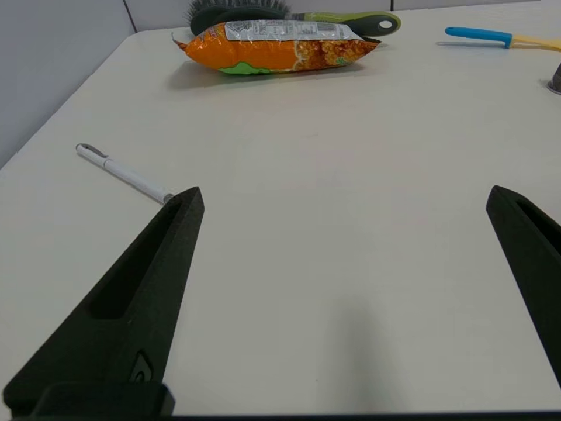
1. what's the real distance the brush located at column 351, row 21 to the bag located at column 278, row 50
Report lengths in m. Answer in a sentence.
Measured in 3D, the distance from the brush located at column 351, row 21 to the bag located at column 278, row 50 is 0.111 metres.
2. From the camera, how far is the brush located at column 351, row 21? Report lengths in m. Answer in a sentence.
The brush located at column 351, row 21 sits 0.440 metres from the camera.
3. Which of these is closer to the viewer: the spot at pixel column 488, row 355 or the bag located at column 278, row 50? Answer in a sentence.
Comparing the spot at pixel column 488, row 355 with the bag located at column 278, row 50, the nearer to the camera is the spot at pixel column 488, row 355.
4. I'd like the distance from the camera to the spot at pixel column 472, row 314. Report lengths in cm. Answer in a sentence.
From the viewpoint of this photo, the spot at pixel column 472, row 314 is 18.5 centimetres away.
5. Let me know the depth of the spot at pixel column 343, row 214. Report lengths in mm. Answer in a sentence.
From the viewpoint of this photo, the spot at pixel column 343, row 214 is 255 millimetres away.
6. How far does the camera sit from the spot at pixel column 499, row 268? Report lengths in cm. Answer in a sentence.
The camera is separated from the spot at pixel column 499, row 268 by 20.3 centimetres.
